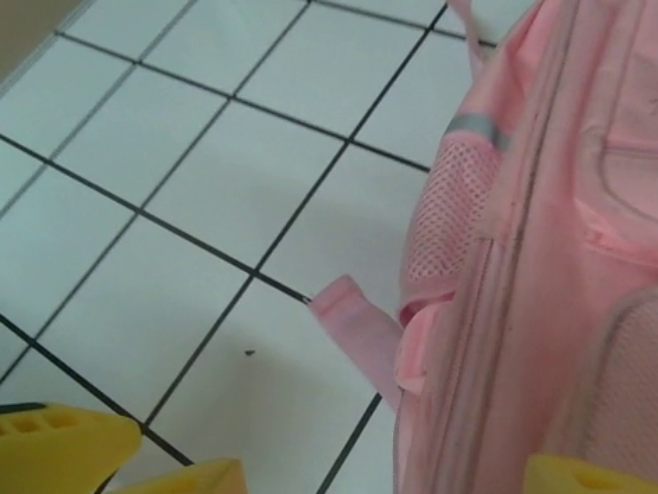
### Distance of the surface at column 607, row 205 from the lens?
16.3 centimeters

### What distance is the surface at column 144, row 384 from the camera at?
29.9 centimeters

### Give the depth of the surface at column 607, row 193 relative to the camera.
16.4 centimeters

### Is the camera closer to the surface at column 352, row 205 than to the surface at column 243, row 451? (yes/no)
no

### Any idea how far the surface at column 607, row 193 is from the surface at column 243, row 451?
20.0 centimeters

### Give me the depth of the surface at column 293, row 466.
25.5 centimeters

### What's the distance to the surface at column 193, row 410 from the camera position?
28.3 centimeters

